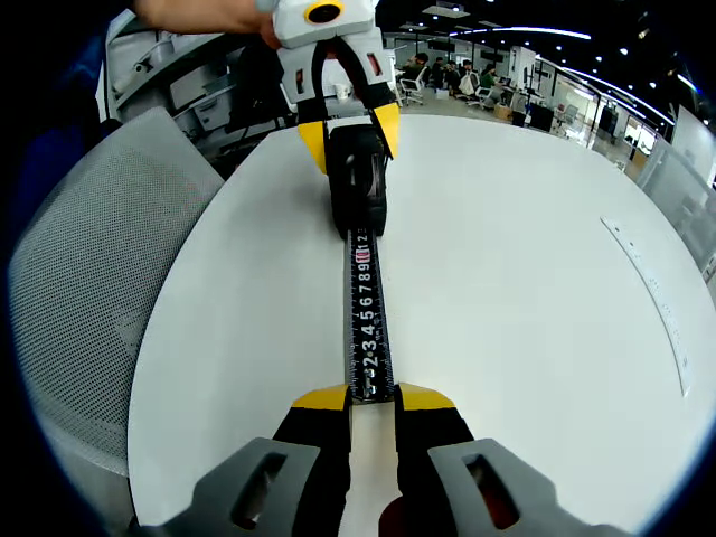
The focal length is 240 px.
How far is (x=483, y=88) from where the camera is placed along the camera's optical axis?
327.9 cm

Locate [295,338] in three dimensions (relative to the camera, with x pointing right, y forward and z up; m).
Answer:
(-0.047, 0.149, -0.042)

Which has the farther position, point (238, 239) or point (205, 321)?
point (238, 239)

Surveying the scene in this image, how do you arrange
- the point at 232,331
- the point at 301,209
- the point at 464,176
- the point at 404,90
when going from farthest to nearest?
1. the point at 404,90
2. the point at 464,176
3. the point at 301,209
4. the point at 232,331

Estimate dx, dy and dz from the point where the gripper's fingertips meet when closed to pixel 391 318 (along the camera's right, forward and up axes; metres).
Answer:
(0.012, 0.028, 0.033)

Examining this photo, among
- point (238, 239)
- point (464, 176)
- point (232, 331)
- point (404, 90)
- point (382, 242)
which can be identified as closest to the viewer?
point (232, 331)

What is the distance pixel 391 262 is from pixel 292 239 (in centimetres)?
9.4

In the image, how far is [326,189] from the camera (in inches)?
10.34

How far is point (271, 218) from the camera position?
236 mm

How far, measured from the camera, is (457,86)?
3.726 m

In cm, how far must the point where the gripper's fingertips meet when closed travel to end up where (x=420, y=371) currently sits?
2.8

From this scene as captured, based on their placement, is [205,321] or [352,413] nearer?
[352,413]

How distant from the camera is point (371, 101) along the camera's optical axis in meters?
0.159

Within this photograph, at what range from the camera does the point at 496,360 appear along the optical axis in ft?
0.419

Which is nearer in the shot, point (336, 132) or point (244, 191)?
point (336, 132)

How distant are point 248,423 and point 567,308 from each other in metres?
0.248

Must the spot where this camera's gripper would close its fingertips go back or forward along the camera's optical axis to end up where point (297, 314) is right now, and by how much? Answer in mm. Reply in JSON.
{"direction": "forward", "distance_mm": 35}

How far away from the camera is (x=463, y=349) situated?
136 millimetres

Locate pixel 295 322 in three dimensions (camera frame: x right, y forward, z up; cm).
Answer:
(-4.9, 15.6, -3.3)

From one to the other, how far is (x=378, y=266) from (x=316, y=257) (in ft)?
0.189

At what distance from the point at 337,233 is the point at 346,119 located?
1.420 feet

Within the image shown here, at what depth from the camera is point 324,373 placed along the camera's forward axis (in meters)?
0.133

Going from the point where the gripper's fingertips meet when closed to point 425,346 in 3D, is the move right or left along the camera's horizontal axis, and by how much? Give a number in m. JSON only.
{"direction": "right", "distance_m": 0.033}

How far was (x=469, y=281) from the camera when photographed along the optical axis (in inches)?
6.59

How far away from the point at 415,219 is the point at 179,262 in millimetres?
260

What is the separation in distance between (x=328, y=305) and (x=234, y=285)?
89 millimetres

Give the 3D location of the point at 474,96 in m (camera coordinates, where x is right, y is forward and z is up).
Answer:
(2.252, 3.529, 3.697)
